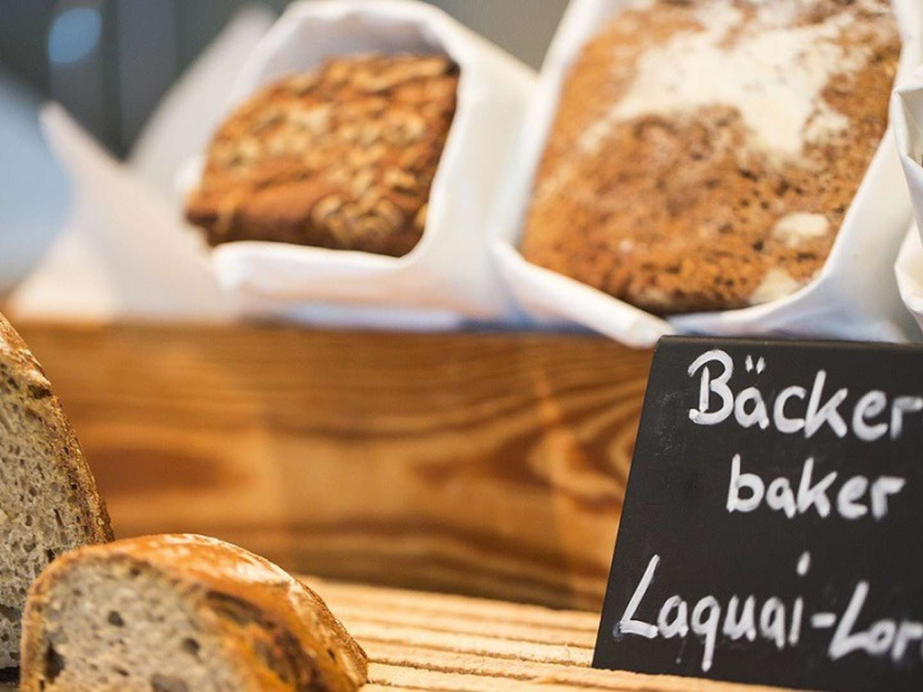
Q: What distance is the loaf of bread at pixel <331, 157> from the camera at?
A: Depth: 679 mm.
